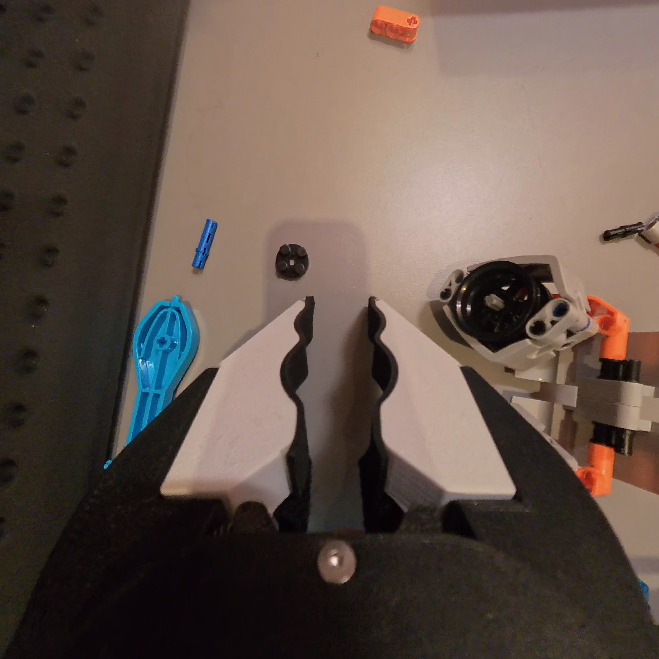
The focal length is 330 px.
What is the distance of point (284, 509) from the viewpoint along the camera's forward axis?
0.15 metres

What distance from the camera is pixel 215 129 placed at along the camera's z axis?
0.17 meters

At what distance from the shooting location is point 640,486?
110mm

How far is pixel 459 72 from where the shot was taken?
6.57 inches

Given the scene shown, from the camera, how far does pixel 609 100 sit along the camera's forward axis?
0.532 ft

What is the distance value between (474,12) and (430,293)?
14.9 cm

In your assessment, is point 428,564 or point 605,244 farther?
point 605,244

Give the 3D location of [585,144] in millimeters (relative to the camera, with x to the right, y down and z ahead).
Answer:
(128, -92, 161)

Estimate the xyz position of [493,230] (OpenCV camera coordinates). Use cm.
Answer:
(8.0, -4.8, 15.9)

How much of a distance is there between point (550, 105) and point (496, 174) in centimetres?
4.6

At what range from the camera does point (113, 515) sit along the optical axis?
0.195ft

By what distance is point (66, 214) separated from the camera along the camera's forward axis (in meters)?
0.15

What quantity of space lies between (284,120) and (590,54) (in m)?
0.16

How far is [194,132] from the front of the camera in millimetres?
169

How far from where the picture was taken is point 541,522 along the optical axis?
5.7 cm

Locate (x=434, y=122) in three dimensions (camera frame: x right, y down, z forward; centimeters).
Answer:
(5.3, -10.4, 16.5)

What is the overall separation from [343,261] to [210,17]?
0.474 feet

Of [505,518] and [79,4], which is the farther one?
[79,4]

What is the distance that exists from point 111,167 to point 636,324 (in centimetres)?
25.1

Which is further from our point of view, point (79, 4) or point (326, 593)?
point (79, 4)

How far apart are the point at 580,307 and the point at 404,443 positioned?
0.287ft
